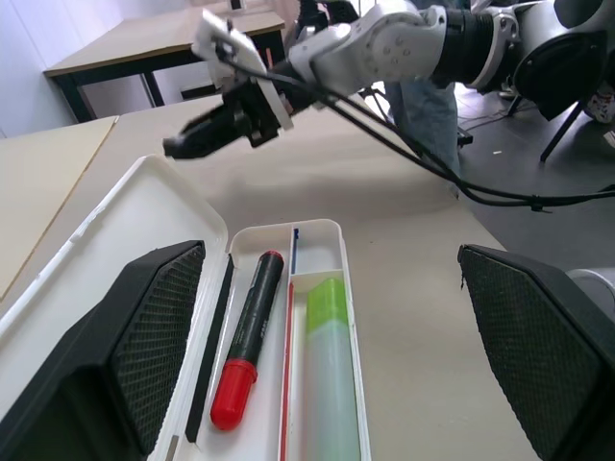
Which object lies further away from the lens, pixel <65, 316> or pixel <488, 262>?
It's pixel <65, 316>.
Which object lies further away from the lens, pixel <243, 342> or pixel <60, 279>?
It's pixel <243, 342>.
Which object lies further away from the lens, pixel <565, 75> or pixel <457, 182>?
It's pixel <457, 182>.
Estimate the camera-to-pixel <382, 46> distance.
29 cm, roughly.
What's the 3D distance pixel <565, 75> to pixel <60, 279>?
Estimated: 35 cm.
